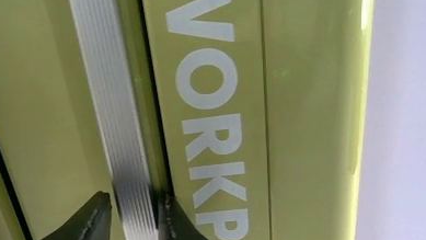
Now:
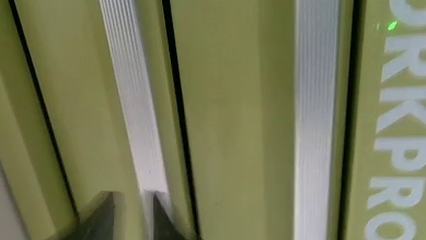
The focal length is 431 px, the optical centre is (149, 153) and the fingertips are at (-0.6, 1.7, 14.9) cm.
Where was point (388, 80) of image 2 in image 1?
[193, 160]
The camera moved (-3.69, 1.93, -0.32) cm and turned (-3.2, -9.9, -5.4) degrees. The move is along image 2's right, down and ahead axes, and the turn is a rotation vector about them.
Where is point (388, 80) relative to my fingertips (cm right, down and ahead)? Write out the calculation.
Match in image 1: (193, 160)
Lens distortion: small
Corrected for the turn = (193, 160) rotated by (3.2, 9.9, 5.4) degrees = (271, 144)
Disparity in x = 271 - 388 = -117 px
Pixels from centre = 271 - 149 = 122 px
Depth = (focal length * move right - pixels from centre * move ahead) / disparity = (431 * (-3.69) - 122 * (-0.32)) / (-117) = (-1590.39 - (-39.04)) / (-117) = -1551.35 / (-117) = 13.3 cm
Right of the camera = (x - centre x) * depth / focal length = (388 - 149) * 13.3 / 431 = 7.4 cm
Down from the camera = (y - centre y) * depth / focal length = (80 - 153) * 13.3 / 431 = -2.3 cm
From the fingertips = (right, down, depth) - fingertips = (7.4, -2.3, 13.3) - (-0.6, 1.7, 14.9) = (8.0, -4.0, -1.6) cm
If I closed now, would that point be between the fingertips? no
